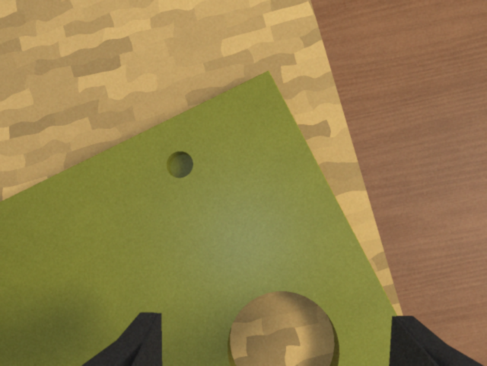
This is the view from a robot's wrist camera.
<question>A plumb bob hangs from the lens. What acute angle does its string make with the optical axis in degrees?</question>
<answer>8</answer>
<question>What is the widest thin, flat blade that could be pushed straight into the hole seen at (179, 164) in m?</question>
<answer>0.014</answer>
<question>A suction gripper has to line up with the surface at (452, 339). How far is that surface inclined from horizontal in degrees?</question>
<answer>0</answer>
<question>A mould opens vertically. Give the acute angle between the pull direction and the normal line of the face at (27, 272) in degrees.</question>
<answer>0</answer>
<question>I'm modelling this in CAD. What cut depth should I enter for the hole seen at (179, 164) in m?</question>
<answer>0.008</answer>
